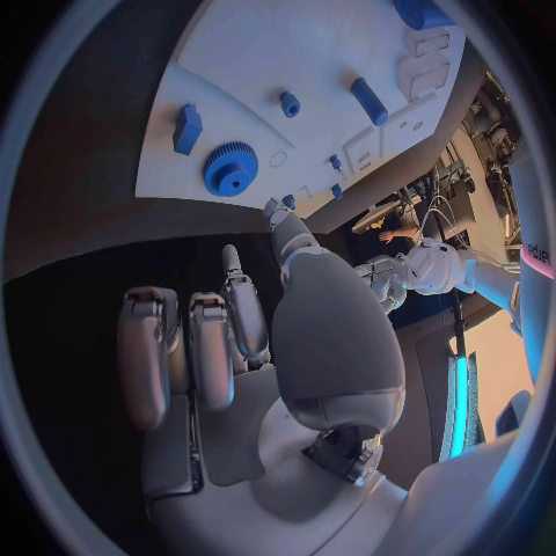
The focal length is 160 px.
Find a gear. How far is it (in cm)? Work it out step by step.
Position in the image: (231, 170)
Opposite edges: (230, 143), (230, 196)
Apparent size = 196 - 143 = 53 px
Physical size ≈ 4.7 cm
Distance from the camera = focal length · physical size / apparent size = 160 · 4.7 / 53 = 14.2 cm
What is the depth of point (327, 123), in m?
0.14
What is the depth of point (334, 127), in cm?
14.5
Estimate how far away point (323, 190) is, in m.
0.30
